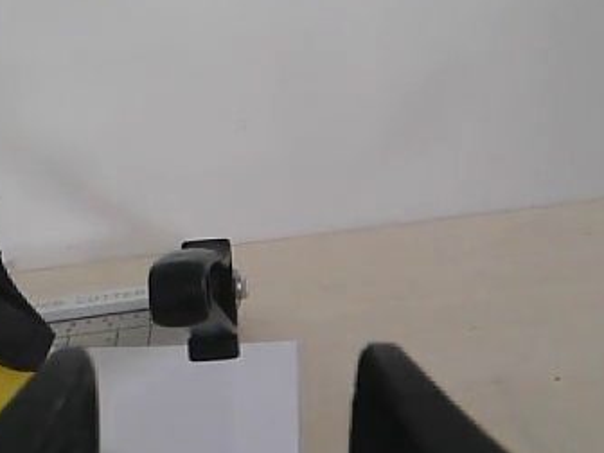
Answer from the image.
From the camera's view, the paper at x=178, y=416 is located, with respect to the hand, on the left.
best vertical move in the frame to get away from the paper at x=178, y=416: up
